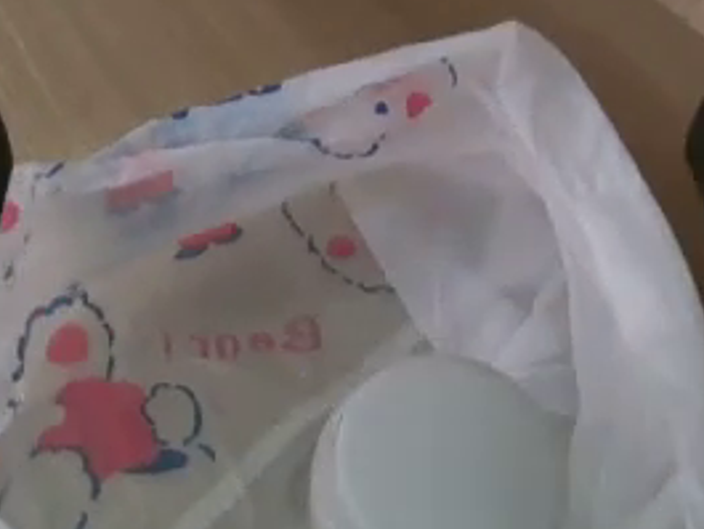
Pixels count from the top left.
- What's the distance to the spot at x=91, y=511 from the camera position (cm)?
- 30.7 centimetres.
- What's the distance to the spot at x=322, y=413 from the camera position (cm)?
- 33.8 centimetres.
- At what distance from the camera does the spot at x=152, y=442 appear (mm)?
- 320 millimetres.
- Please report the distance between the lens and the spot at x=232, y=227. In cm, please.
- 35.1 centimetres.
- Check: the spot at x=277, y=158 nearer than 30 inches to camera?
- Yep.
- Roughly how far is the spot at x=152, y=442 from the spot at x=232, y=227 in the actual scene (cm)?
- 8.9 centimetres.
